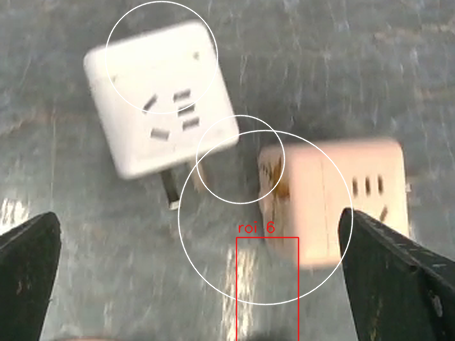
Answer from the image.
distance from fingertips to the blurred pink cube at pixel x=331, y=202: 10 centimetres
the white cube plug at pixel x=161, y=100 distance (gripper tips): 8 centimetres
